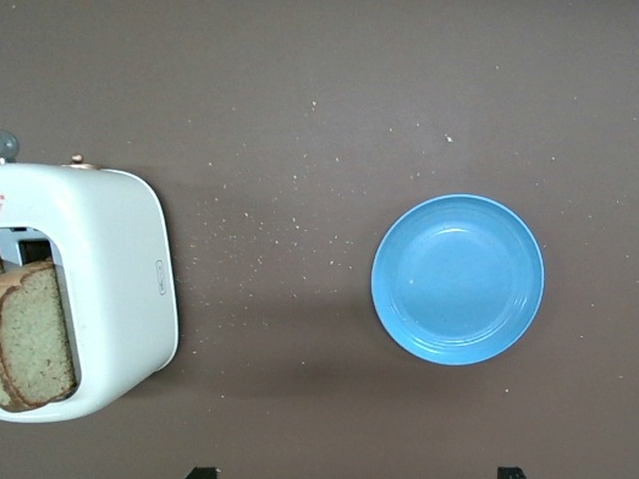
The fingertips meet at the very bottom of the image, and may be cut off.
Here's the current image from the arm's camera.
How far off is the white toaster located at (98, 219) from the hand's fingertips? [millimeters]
362 mm
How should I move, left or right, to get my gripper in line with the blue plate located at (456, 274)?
right
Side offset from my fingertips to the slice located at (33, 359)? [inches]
10.4 in to the left
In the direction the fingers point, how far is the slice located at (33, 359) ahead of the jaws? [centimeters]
19.8 cm
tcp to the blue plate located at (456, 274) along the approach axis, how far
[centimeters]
39.7 cm
